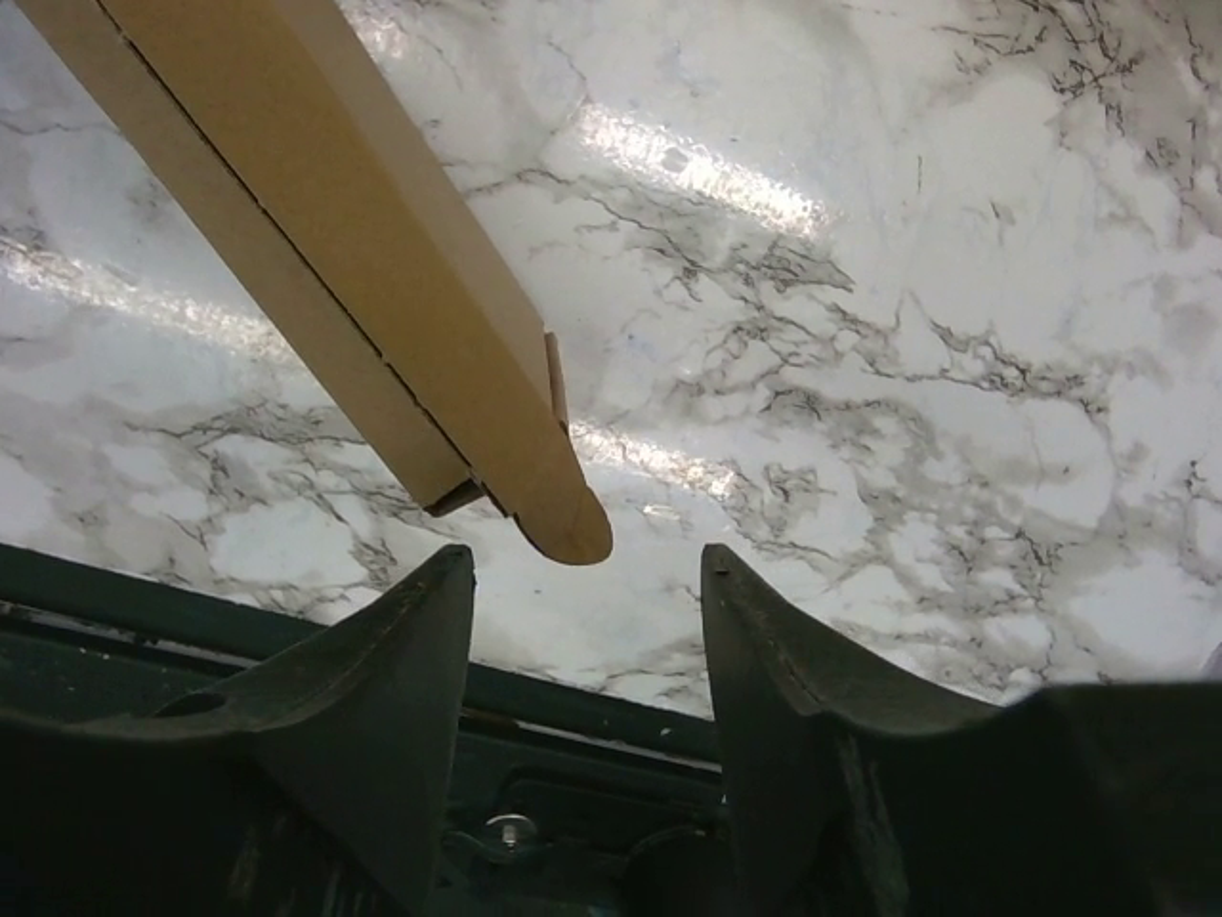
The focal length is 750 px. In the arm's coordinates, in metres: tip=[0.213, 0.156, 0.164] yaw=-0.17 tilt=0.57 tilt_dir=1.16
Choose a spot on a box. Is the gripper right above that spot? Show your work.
Box: pixel (256, 106)
Where the gripper would land: (585, 561)
Offset right in the image ~ -0.046 m
Offset up in the image ~ 0.080 m
Image right, in the arm's axes = (cos(yaw), sin(yaw)) = (cos(-0.17), sin(-0.17)) = (0.986, -0.169)
Image up, in the arm's axes = (-sin(yaw), cos(yaw)) = (0.169, 0.986)
Move = offset right * image right + offset up * image up = -0.046 * (0.986, -0.169) + 0.080 * (0.169, 0.986) = (-0.032, 0.087) m
Goal = tip + move = (0.213, 0.156) + (-0.032, 0.087) = (0.181, 0.243) m
Distance to move = sqrt((-0.032)**2 + 0.087**2) = 0.093 m
Lined up (within 0.02 m)? 0.093 >= 0.02, so no
